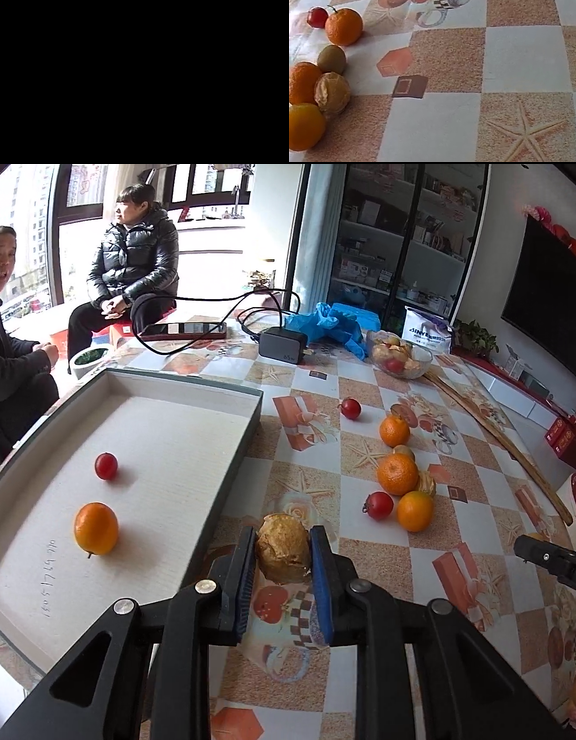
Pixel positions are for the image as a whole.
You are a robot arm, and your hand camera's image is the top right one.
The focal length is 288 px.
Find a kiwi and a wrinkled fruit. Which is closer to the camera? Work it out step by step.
Kiwi: pixel (331, 58), depth: about 22.3 cm
Wrinkled fruit: pixel (332, 92), depth: about 19.8 cm
Depths: 19.8 < 22.3
Answer: wrinkled fruit
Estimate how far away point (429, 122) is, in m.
0.187
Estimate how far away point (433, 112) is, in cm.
19.1
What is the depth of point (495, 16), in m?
0.229
